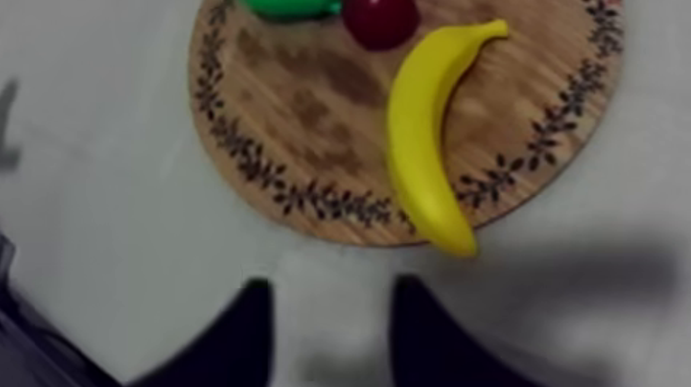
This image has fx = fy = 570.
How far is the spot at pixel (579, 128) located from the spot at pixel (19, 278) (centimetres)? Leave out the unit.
45.4
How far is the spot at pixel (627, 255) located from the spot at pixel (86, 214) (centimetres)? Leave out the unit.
38.8
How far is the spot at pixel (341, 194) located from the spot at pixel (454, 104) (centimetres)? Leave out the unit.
8.7
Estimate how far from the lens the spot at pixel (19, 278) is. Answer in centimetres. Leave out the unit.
43.6
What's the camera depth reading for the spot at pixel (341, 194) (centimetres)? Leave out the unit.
33.9
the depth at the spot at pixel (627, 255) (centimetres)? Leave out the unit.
28.2
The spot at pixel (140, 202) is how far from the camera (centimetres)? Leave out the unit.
40.2
